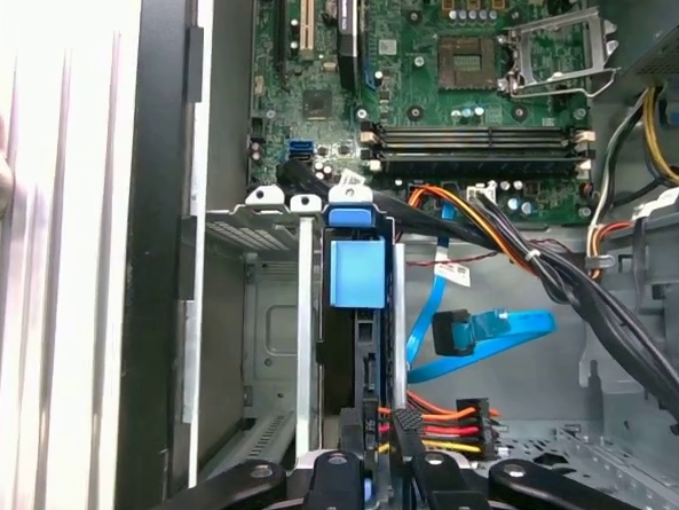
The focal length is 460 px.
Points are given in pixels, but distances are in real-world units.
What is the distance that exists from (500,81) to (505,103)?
0.054ft

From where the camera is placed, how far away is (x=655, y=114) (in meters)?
0.33

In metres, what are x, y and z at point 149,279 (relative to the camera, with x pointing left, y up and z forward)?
(0.068, -0.009, 0.165)

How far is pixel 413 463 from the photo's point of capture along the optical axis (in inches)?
4.51

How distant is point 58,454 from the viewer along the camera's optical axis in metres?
0.34

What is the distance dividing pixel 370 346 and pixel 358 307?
1.6cm

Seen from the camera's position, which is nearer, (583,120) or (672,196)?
(672,196)

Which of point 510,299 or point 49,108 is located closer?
point 510,299

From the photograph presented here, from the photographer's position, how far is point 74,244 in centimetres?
35.1

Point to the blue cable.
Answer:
(478, 335)

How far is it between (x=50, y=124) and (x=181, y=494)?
0.36 m

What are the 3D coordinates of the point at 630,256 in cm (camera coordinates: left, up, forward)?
(-17.0, -0.1, 26.0)

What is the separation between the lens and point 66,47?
1.207 ft

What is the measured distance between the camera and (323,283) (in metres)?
0.18

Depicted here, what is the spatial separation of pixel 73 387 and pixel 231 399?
141mm

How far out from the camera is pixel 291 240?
0.26m

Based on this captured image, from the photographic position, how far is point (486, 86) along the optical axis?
32.5cm

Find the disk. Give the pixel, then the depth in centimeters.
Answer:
(358, 308), 18.0 centimeters

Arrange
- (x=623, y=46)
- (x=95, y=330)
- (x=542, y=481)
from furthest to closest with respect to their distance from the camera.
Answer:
(x=95, y=330) > (x=623, y=46) > (x=542, y=481)
